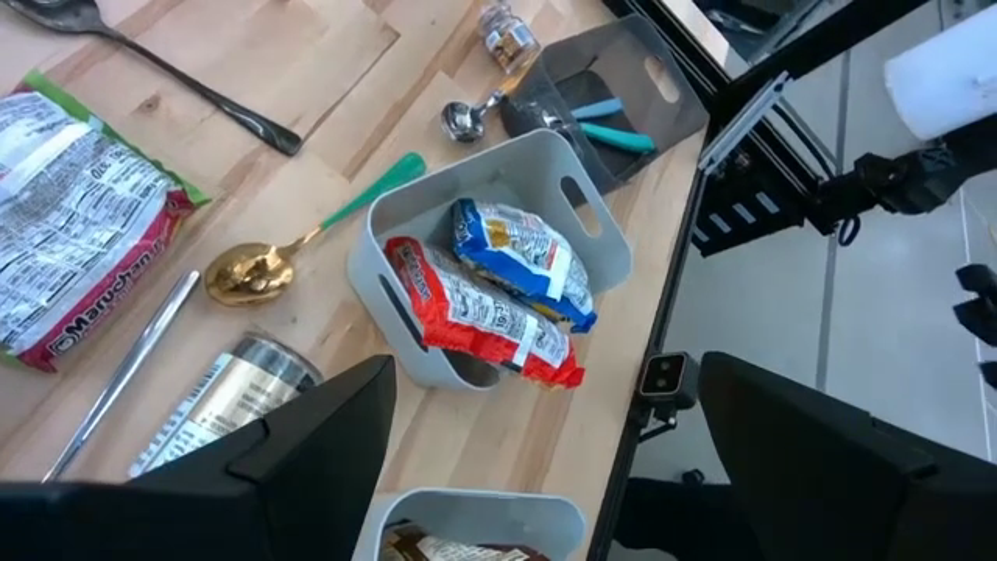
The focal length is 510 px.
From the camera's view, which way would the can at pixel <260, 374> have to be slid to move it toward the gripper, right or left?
right
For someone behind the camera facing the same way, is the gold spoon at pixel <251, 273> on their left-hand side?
yes
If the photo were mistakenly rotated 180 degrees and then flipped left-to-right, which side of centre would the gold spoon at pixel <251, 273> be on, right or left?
left
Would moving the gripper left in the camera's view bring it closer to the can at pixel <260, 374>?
yes
